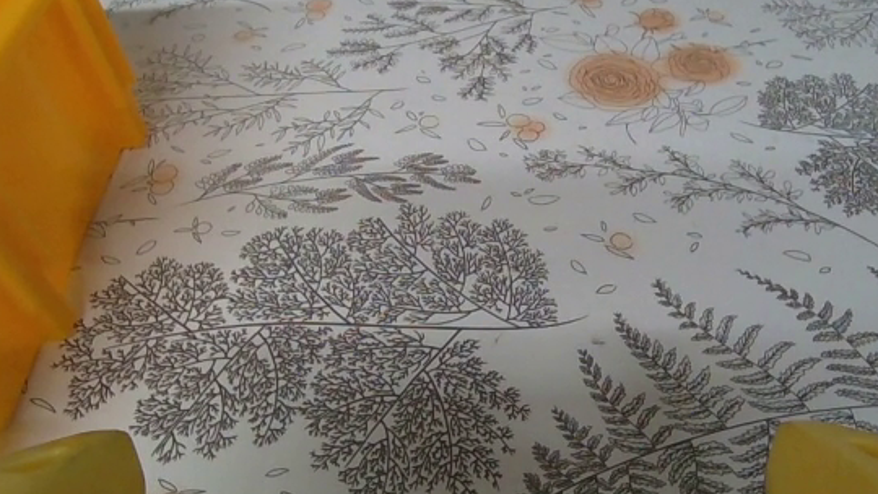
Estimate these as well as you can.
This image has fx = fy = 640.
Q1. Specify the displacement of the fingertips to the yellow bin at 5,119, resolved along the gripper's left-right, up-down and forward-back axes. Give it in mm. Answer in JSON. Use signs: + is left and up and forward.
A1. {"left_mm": 125, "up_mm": 22, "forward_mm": 103}

